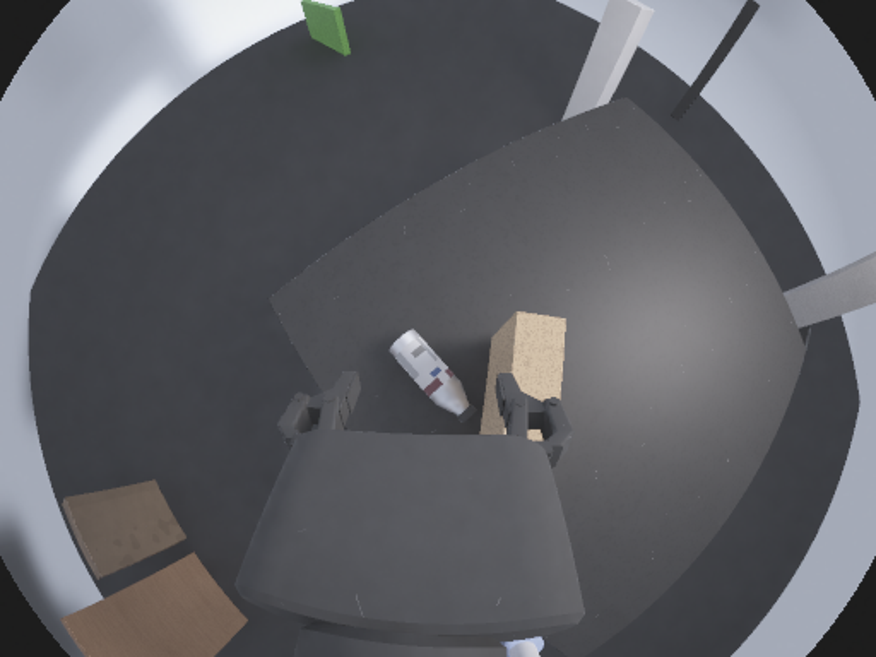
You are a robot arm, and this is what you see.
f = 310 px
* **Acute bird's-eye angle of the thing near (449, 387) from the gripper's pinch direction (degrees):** 48
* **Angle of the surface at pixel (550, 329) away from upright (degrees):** 90
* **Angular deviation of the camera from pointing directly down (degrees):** 12
